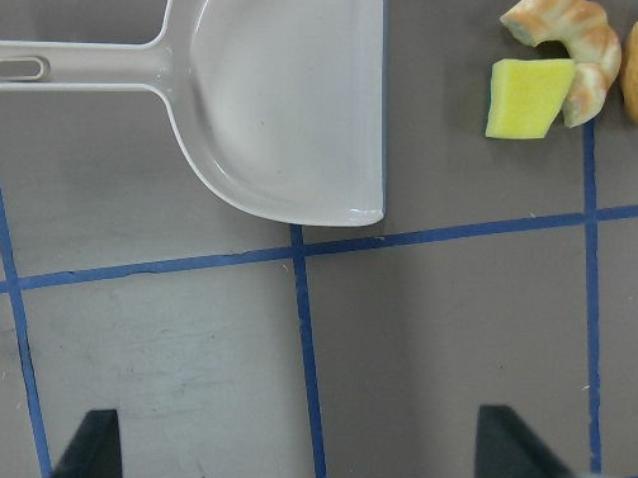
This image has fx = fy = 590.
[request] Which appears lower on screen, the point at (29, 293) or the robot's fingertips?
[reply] the robot's fingertips
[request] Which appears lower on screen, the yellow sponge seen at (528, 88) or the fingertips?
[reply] the fingertips
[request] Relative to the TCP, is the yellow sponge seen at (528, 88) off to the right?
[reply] yes
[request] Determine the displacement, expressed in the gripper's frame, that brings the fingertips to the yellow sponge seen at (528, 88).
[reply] 18.4 centimeters to the right / 11.1 centimeters up / 31.4 centimeters forward
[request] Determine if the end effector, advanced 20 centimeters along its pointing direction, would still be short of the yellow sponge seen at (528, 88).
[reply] yes
